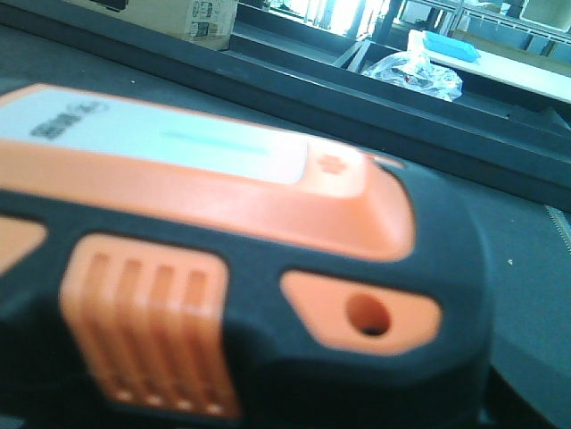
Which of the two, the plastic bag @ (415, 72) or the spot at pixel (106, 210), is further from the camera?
It would be the plastic bag @ (415, 72).

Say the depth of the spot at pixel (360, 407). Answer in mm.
Depth: 54 mm.

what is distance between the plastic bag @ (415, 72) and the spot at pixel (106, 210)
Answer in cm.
I get 146.6 cm.

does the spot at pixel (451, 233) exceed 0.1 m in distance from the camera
no

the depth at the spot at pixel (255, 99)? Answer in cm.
That's 78.4 cm.

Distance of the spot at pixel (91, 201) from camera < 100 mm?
yes

